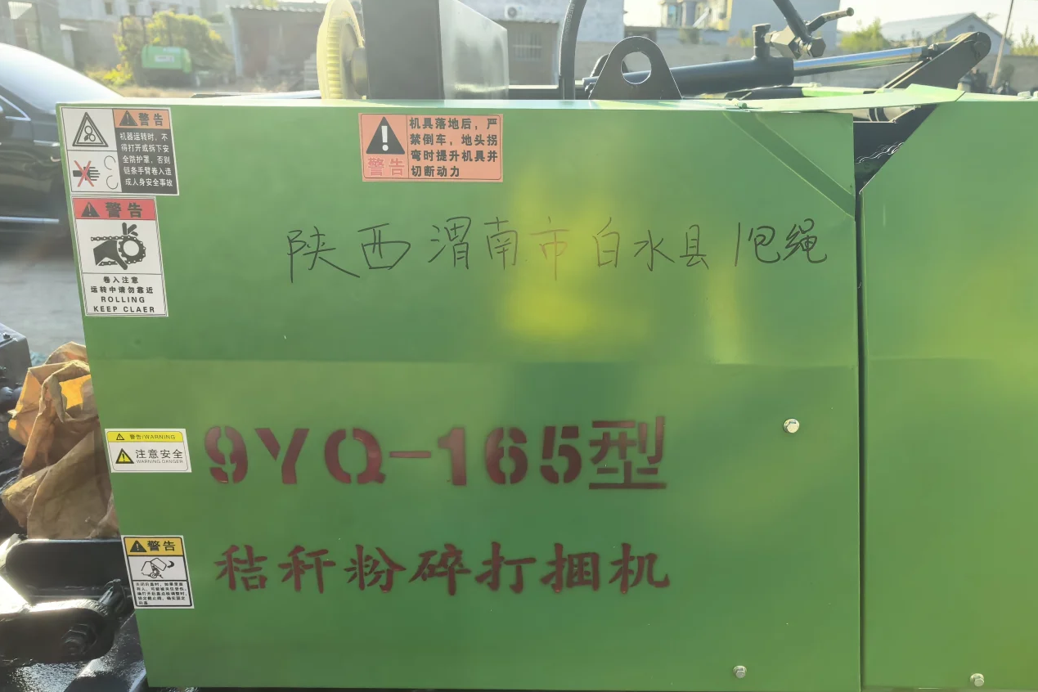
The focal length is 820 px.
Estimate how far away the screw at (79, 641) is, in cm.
103.0
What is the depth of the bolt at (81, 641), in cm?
103.0
